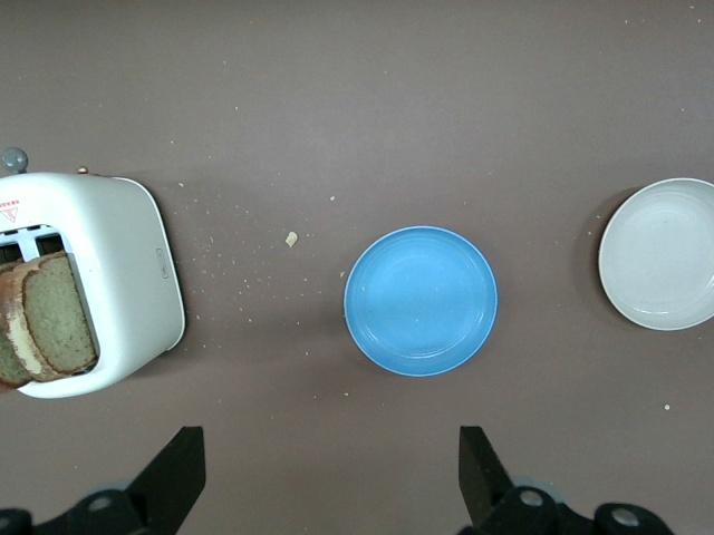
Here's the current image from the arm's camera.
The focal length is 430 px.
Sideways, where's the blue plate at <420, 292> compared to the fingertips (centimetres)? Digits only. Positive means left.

-8.8

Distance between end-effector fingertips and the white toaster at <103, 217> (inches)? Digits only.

14.9

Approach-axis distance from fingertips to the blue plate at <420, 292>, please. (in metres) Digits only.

0.411

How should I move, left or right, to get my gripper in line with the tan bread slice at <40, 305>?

left

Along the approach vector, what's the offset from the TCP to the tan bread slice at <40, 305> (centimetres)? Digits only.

20.7

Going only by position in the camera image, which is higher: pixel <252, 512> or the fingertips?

the fingertips

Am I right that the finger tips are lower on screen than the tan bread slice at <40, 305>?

yes

